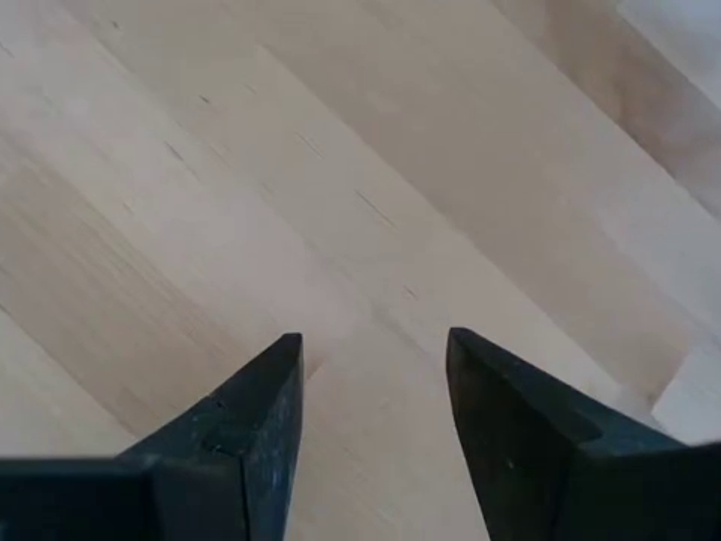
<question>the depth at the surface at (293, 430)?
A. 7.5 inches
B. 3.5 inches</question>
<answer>B.</answer>
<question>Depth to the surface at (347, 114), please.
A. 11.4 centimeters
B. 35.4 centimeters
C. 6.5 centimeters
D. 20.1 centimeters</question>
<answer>D.</answer>
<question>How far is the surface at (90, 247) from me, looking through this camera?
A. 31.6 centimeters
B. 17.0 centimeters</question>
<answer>B.</answer>
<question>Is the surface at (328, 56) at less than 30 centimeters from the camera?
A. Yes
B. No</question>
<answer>A.</answer>
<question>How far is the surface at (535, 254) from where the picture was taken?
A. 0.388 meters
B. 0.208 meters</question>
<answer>B.</answer>
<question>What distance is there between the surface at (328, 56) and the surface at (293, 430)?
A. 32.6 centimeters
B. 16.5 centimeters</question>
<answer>B.</answer>
